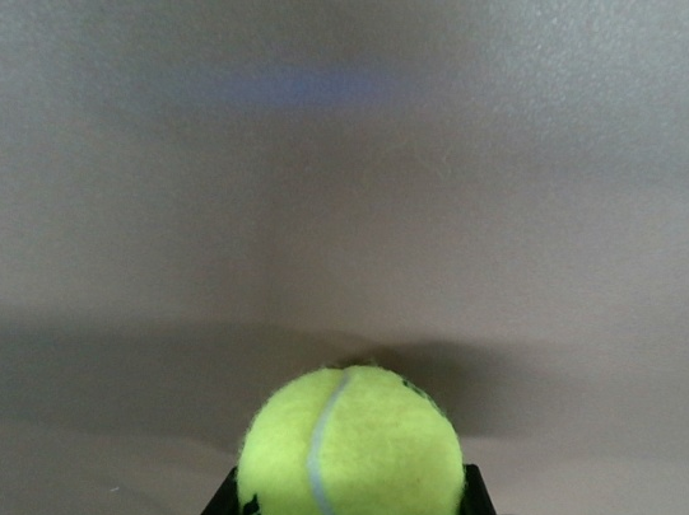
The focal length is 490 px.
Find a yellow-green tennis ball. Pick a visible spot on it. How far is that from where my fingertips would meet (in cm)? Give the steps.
Where the fingertips would meet: pixel (355, 486), depth: about 16.4 cm
Yellow-green tennis ball: pixel (352, 463), depth: about 11.8 cm
Forward = object depth - fingertip depth = 11.8 - 16.4 = -4.6 cm
Right of the fingertips: about 0.2 cm
Down from the fingertips: about -2.2 cm
Distance = sqrt(forward^2 + right^2 + down^2) = sqrt((-4.6)^2 + 0.2^2 + (-2.2)^2) = 5.1 cm
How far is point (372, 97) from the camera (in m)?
0.12
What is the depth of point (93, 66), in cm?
12.0
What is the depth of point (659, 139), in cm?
12.7
